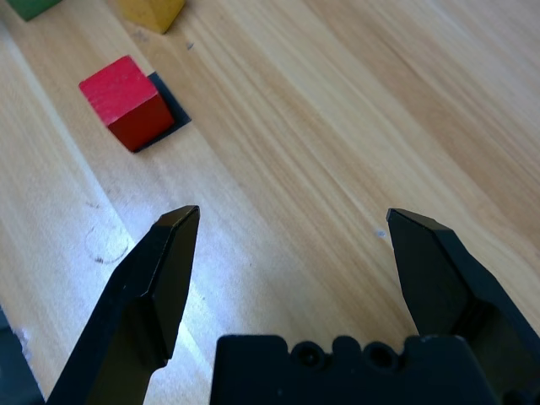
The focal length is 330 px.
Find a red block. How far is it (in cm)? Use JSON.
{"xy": [130, 105], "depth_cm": 20.8}
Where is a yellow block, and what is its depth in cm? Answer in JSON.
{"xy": [154, 14], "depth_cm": 25.1}
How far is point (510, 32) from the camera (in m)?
0.263
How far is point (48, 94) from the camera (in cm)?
25.6
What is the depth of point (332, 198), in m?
0.229
